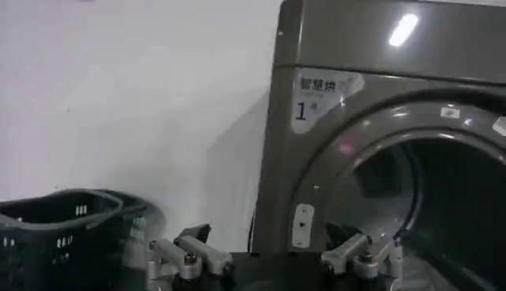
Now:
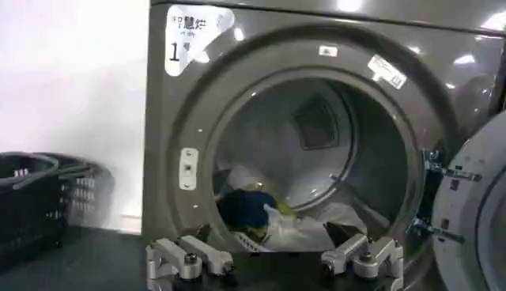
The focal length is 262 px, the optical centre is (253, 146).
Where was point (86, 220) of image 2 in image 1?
[135, 260]
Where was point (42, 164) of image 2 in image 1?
[100, 201]
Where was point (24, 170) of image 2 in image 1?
[84, 207]
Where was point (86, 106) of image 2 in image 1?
[147, 146]
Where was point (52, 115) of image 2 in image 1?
[114, 153]
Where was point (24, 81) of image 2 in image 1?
[93, 120]
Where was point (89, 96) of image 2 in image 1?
[151, 137]
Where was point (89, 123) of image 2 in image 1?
[148, 162]
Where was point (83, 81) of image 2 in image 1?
[146, 122]
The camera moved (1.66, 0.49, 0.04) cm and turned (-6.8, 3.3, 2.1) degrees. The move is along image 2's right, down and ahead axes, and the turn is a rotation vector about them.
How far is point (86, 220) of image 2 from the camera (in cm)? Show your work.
In image 1: (135, 260)
Lens distortion: small
Without the rotation = (135, 260) rotated by (6.8, -3.3, -2.1) degrees = (126, 232)
Shift in x = 126 − 86 = 40 px
Pixels from centre = 126 − 253 = -127 px
Depth = (focal length × move right − pixels from centre × move ahead) ÷ shift = (262 × 1.66 − (-127) × 0.04) ÷ 40 = (434.92 − (-5.08)) ÷ 40 = 440 ÷ 40 = 11.0 cm
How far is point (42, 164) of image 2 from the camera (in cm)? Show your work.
In image 1: (100, 201)
Lens distortion: small
Without the rotation = (100, 201) rotated by (6.8, -3.3, -2.1) degrees = (84, 176)
Shift in x = 84 − 42 = 42 px
Pixels from centre = 84 − 253 = -169 px
Depth = (focal length × move right − pixels from centre × move ahead) ÷ shift = (262 × 1.66 − (-169) × 0.04) ÷ 42 = (434.92 − (-6.76)) ÷ 42 = 441.68 ÷ 42 = 10.5 cm
